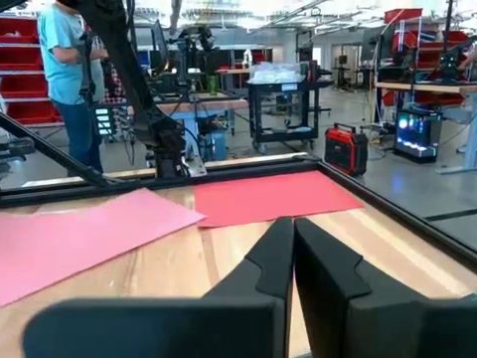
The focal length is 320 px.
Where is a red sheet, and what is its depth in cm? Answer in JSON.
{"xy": [247, 200], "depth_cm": 65.1}
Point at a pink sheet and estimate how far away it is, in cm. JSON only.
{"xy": [38, 248], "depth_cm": 50.3}
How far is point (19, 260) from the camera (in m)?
0.474
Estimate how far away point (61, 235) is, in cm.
54.2
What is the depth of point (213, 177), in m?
0.770
